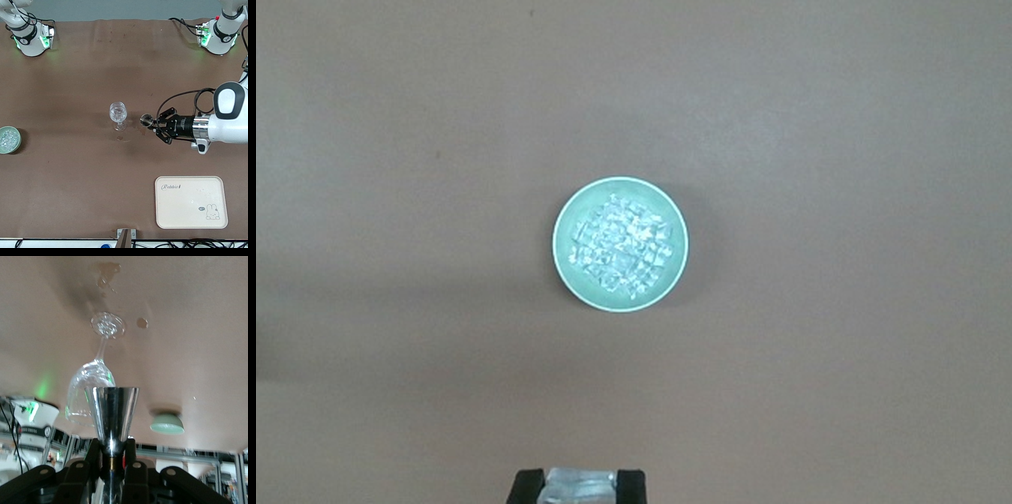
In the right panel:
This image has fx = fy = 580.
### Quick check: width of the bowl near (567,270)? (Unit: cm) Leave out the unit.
13.7

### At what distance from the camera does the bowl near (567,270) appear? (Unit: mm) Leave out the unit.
598

